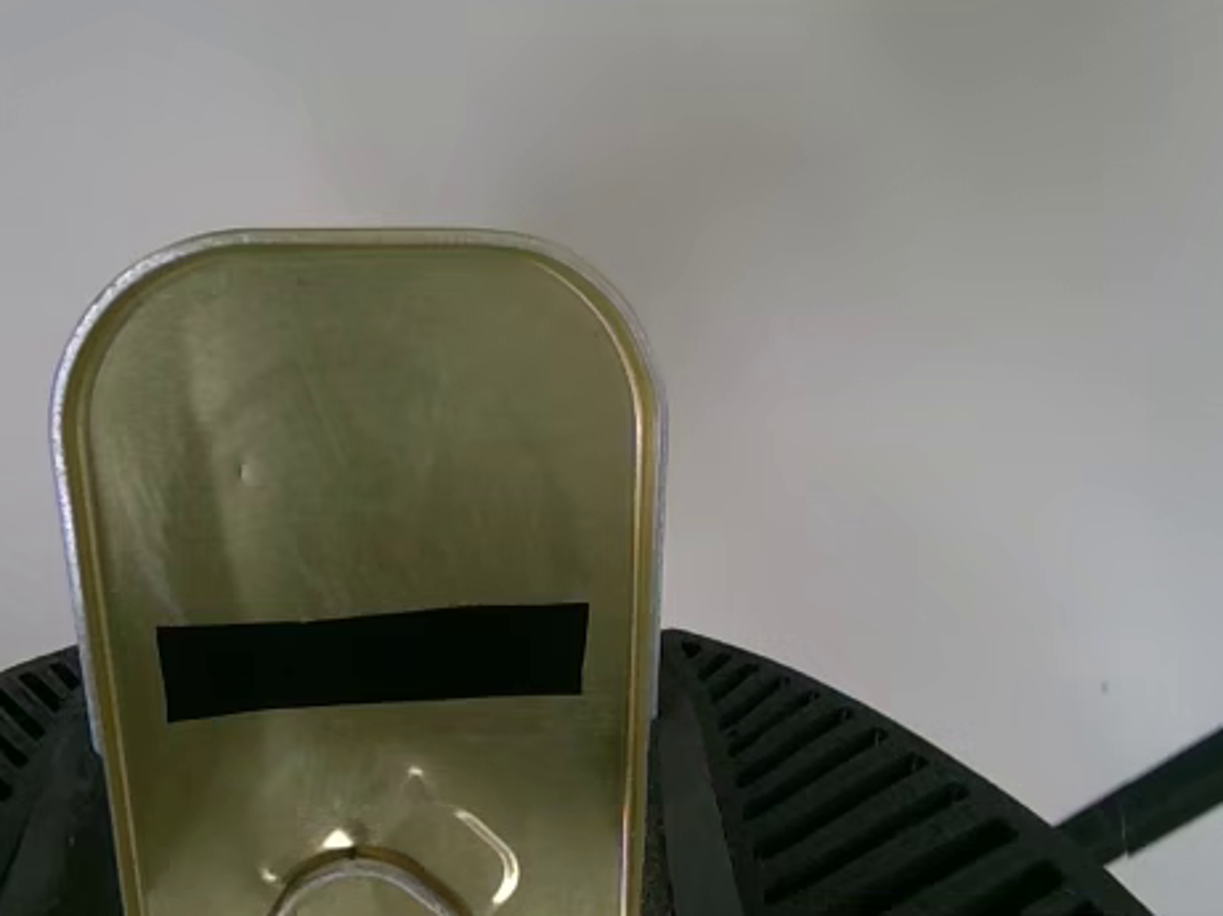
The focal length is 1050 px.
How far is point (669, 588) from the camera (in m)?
0.255
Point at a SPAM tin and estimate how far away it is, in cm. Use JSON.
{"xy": [372, 489], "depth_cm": 9.8}
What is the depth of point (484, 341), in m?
0.097
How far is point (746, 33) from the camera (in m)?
0.237
